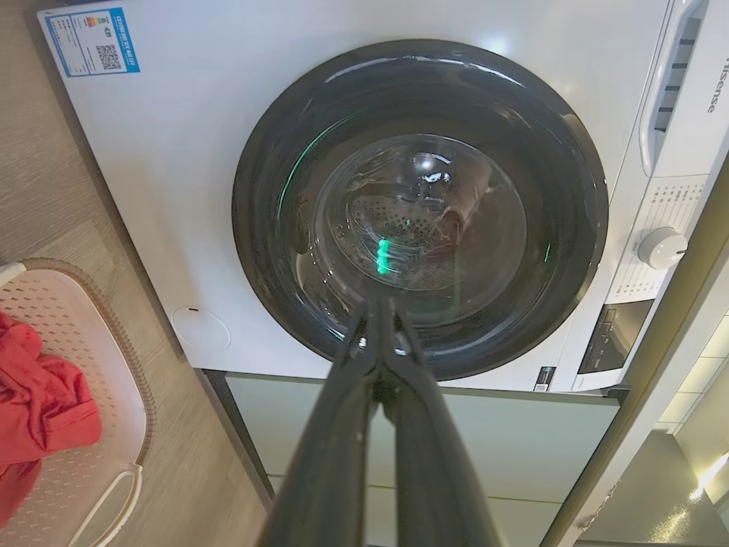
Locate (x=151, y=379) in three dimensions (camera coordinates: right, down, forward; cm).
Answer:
(-39.1, 19.5, 70.9)

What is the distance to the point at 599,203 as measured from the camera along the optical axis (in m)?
0.394

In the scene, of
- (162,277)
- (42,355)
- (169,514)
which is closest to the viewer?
(42,355)

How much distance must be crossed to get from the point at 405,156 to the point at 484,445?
0.647 meters

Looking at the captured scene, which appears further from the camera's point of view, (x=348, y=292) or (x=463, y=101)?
(x=348, y=292)

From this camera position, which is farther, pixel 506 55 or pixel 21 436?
pixel 21 436

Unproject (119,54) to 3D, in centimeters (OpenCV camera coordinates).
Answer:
(-29.3, -26.3, 44.5)

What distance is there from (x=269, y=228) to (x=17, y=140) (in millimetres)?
318

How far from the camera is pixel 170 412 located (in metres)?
0.767

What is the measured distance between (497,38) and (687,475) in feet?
5.244

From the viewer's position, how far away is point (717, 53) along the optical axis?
32.2 cm

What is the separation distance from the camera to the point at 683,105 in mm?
352

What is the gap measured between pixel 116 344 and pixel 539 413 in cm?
69.5

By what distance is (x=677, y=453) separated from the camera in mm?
1246

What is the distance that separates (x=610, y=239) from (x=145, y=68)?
2.004 feet

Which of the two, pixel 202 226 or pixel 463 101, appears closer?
pixel 463 101

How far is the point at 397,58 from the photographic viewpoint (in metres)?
0.362

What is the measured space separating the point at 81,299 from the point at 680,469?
174.8cm

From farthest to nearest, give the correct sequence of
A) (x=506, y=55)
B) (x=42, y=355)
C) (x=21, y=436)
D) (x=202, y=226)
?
(x=202, y=226), (x=42, y=355), (x=21, y=436), (x=506, y=55)

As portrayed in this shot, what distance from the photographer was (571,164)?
379 mm

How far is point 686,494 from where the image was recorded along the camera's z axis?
3.784ft

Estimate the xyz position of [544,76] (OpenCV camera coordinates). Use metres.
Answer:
(0.184, -0.203, 0.363)

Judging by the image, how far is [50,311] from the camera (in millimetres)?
422
